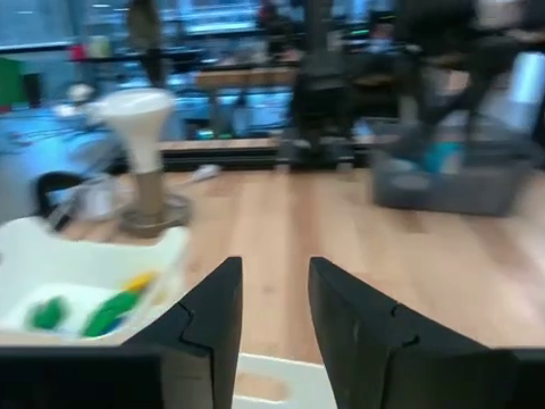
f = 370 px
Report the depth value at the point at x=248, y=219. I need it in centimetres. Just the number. 50.5
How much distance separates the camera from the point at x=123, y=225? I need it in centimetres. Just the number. 47.8
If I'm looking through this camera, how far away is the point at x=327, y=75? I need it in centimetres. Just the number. 57.2
